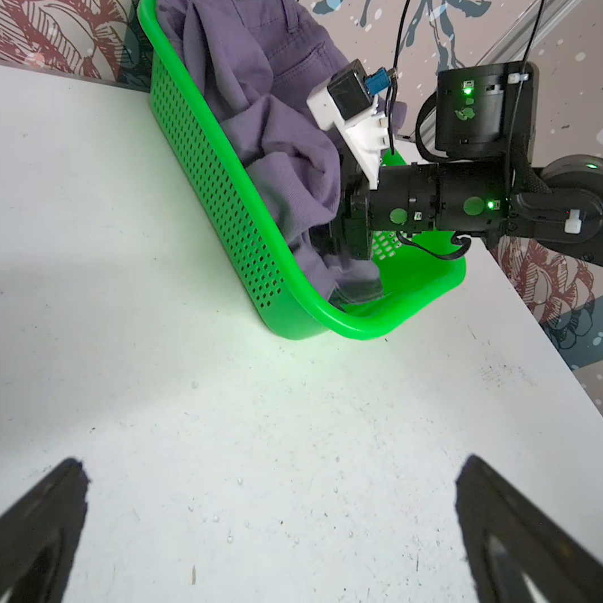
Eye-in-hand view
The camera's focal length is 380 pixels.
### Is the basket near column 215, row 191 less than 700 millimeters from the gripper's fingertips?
Yep

